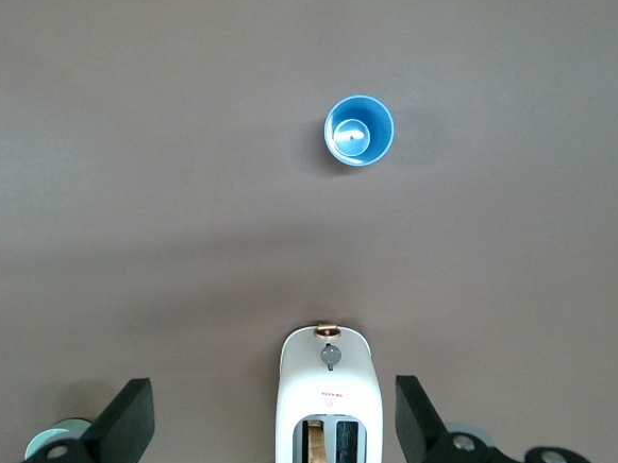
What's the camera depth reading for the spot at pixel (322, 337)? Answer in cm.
59.1 cm.
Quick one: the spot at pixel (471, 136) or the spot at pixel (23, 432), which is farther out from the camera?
The spot at pixel (23, 432).
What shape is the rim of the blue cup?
Round
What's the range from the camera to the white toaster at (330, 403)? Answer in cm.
48.3 cm.
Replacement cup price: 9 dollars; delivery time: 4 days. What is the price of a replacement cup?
A replacement cup costs 9 dollars.
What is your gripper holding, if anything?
Nothing
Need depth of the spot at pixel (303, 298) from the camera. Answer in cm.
63.2 cm.
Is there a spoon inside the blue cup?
No, there is no spoon in the blue cup.
